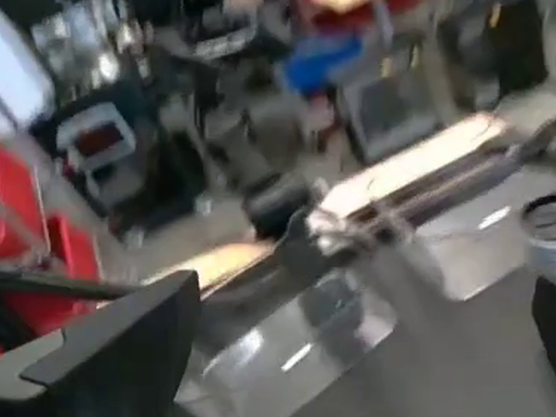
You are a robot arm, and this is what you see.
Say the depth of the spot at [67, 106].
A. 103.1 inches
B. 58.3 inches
A.

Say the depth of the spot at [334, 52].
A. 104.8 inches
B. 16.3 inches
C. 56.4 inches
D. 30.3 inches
A.

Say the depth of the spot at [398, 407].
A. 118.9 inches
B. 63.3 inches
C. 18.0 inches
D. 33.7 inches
C.

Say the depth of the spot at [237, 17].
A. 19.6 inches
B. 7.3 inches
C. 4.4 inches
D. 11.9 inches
A.

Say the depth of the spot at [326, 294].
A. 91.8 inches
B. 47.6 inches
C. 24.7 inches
C.

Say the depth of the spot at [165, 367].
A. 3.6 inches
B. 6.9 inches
A.

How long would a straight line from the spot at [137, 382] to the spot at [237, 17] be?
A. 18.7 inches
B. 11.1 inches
A.

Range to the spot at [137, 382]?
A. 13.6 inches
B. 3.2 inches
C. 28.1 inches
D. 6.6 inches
B.

